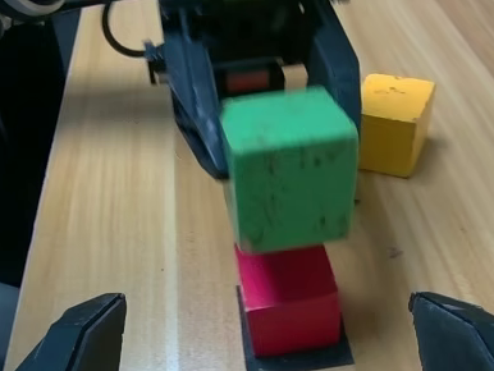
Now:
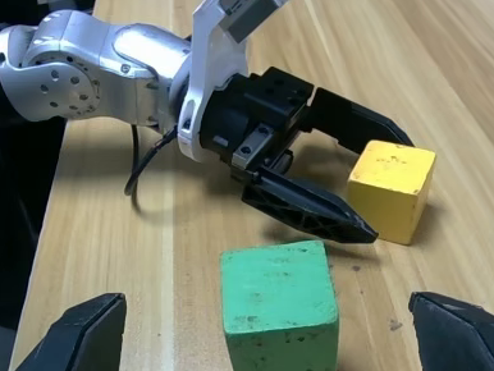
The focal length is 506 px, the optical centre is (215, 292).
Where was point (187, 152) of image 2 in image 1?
moved
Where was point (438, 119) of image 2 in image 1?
[439, 57]
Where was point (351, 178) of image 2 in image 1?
hidden
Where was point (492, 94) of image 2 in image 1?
out of view
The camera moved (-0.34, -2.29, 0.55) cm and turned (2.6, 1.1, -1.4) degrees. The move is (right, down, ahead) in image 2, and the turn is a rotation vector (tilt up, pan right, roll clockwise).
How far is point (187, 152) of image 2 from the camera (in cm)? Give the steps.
Match in image 1: it moved, so can't triangulate
Depth ≈ 30.4 cm
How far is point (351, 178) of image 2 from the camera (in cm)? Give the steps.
Match in image 1: hidden, so can't triangulate
Depth ≈ 27.5 cm
